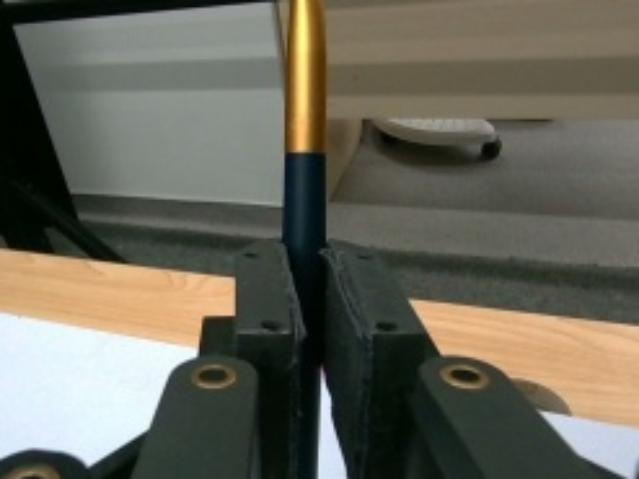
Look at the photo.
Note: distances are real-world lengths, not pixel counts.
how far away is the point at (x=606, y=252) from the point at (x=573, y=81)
1.4 feet
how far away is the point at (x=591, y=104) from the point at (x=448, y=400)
4.3 feet
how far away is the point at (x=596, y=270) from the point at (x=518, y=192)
1.2 feet
